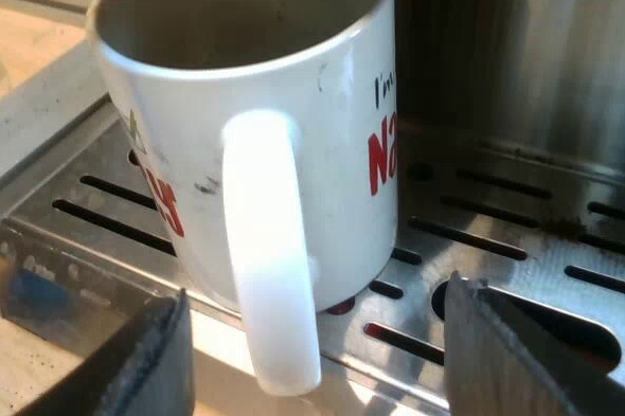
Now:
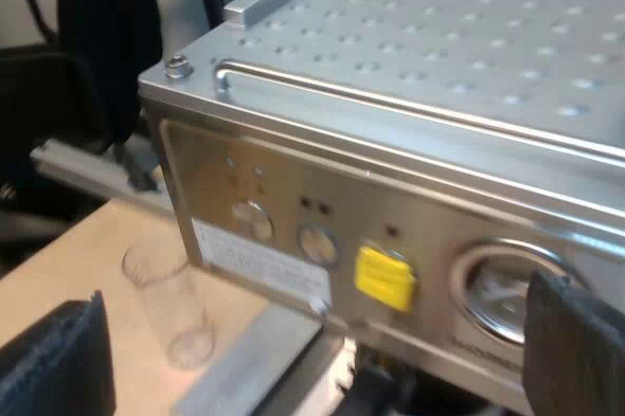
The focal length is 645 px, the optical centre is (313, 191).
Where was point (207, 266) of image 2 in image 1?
out of view
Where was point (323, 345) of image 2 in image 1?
hidden
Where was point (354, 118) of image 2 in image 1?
out of view
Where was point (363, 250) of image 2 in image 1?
out of view
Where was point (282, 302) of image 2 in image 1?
out of view
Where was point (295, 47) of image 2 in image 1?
out of view
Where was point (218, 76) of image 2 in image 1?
out of view
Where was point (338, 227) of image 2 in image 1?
out of view
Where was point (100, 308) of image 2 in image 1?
on the gripper
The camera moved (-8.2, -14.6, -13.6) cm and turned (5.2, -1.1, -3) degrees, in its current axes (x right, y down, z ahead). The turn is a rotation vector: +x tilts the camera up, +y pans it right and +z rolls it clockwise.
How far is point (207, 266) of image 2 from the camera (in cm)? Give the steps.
Same point in image 1: out of view, so can't triangulate
Estimated depth ≈ 29.7 cm
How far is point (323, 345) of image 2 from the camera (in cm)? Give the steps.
Same point in image 1: hidden, so can't triangulate
Estimated depth ≈ 48.0 cm
